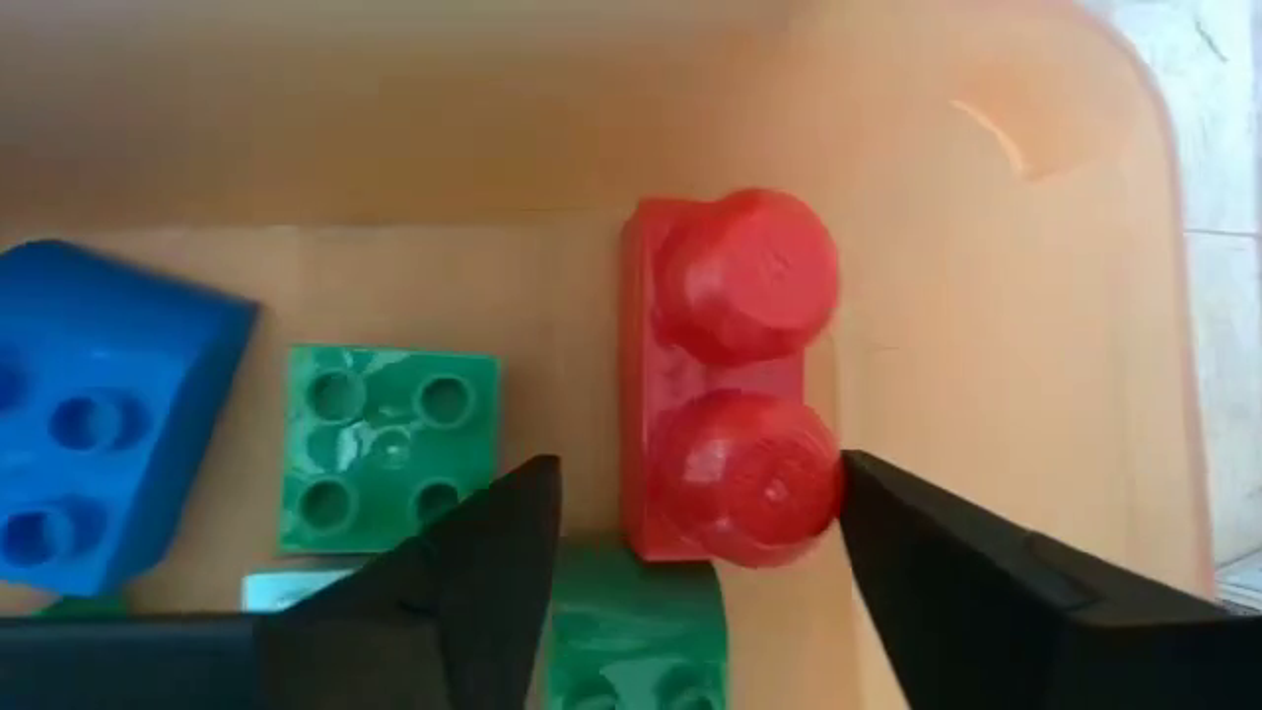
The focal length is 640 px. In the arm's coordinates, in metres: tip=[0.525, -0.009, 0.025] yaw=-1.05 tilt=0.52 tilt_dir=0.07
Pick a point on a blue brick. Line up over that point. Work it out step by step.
Blue brick: pixel (99, 413)
Going straight down, the gripper lands at: (695, 473)
Error right in the picture ≈ -0.089 m
Error up in the picture ≈ 0.010 m
Picture right, in the arm's axes = (cos(yaw), sin(yaw)) = (cos(-1.05), sin(-1.05)) = (0.498, -0.867)
Picture up, in the arm's axes = (-sin(yaw), cos(yaw)) = (0.867, 0.498)
Move = error right × picture right + error up × picture up = -0.089 × (0.498, -0.867) + 0.010 × (0.867, 0.498) = (-0.036, 0.082) m
Target = tip + move = (0.525, -0.009) + (-0.036, 0.082) = (0.489, 0.073) m
Length of the move = √((-0.036)² + 0.082²) = 0.090 m
Lined up to begin with (within 0.02 m)? 0.090 ≥ 0.02, so no
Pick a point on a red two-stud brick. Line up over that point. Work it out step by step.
Red two-stud brick: pixel (728, 375)
Going straight down, the gripper lands at: (695, 473)
Error right in the picture ≈ 0.002 m
Error up in the picture ≈ 0.016 m
Picture right, in the arm's axes = (cos(yaw), sin(yaw)) = (cos(-1.05), sin(-1.05)) = (0.498, -0.867)
Picture up, in the arm's axes = (-sin(yaw), cos(yaw)) = (0.867, 0.498)
Move = error right × picture right + error up × picture up = 0.002 × (0.498, -0.867) + 0.016 × (0.867, 0.498) = (0.015, 0.006) m
Target = tip + move = (0.525, -0.009) + (0.015, 0.006) = (0.540, -0.003) m
Length of the move = √(0.015² + 0.006²) = 0.016 m
Lined up to begin with (within 0.02 m)? 0.016 < 0.02, so yes
